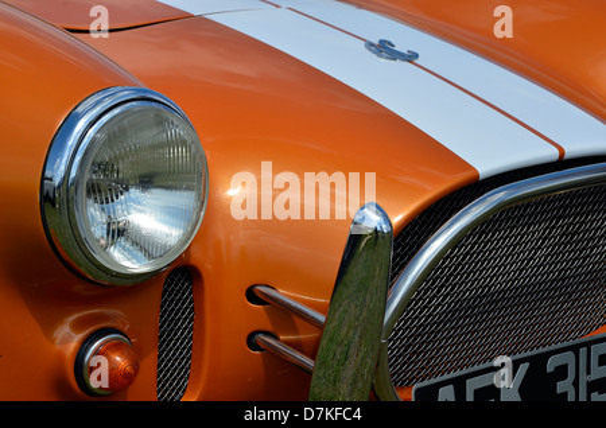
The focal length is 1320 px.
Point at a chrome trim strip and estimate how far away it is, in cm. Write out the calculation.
Position in the image: (356, 311)
Edges: (337, 400), (377, 206)
Span in the image = sqrt((377 - 337)^2 + (400 - 206)^2) = 198 px
True span: about 19.0 cm
Distance = focal length * true span / span in the image = 1320 * 19.0 / 198 = 126.7 cm
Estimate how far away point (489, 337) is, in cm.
152.0
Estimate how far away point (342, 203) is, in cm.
139.1
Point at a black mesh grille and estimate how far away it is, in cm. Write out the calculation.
Position in the image: (175, 335)
Edges: (170, 400), (181, 268)
Span in the image = sqrt((181 - 170)^2 + (400 - 268)^2) = 132 px
True span: about 13.6 cm
Distance = focal length * true span / span in the image = 1320 * 13.6 / 132 = 136.0 cm
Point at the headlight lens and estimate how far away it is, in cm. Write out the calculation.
Position in the image: (124, 186)
Edges: (107, 283), (140, 89)
Span in the image = sqrt((140 - 107)^2 + (283 - 89)^2) = 197 px
True span: about 18.5 cm
Distance = focal length * true span / span in the image = 1320 * 18.5 / 197 = 124.0 cm
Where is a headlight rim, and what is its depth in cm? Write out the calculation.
Position in the image: (68, 174)
Edges: (76, 273), (113, 86)
Span in the image = sqrt((113 - 76)^2 + (273 - 86)^2) = 191 px
True span: about 17.6 cm
Distance = focal length * true span / span in the image = 1320 * 17.6 / 191 = 121.6 cm
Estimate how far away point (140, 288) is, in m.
1.311
